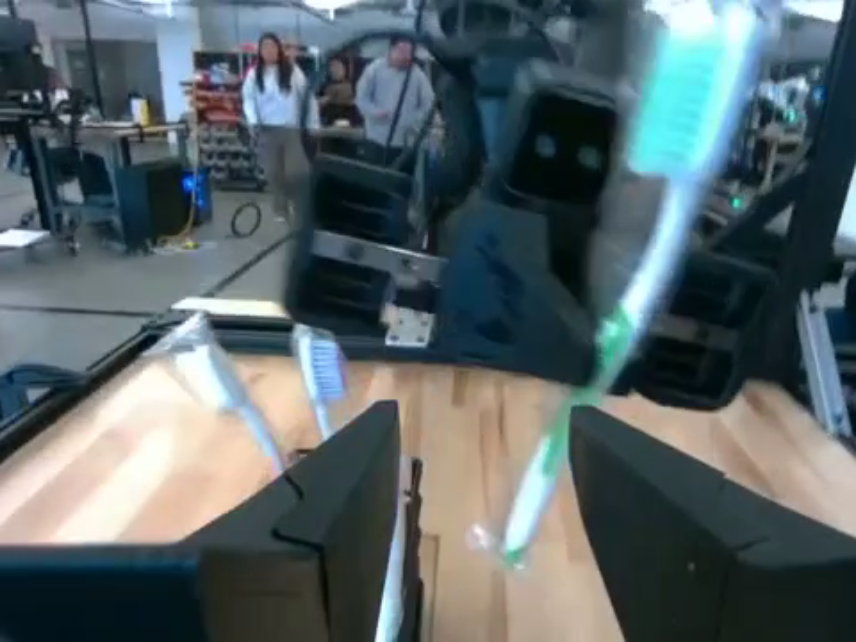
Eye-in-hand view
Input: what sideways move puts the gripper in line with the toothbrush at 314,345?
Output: left: 5.7 cm
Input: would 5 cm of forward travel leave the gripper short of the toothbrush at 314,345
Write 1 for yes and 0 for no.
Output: 1
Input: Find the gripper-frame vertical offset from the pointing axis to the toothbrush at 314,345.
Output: down: 2.9 cm
